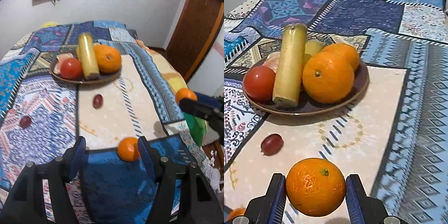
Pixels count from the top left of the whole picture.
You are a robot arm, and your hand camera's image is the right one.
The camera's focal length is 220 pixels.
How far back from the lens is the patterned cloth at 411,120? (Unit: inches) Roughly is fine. 10 inches.
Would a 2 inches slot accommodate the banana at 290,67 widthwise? Yes.
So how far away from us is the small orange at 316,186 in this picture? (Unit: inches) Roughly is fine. 4 inches.
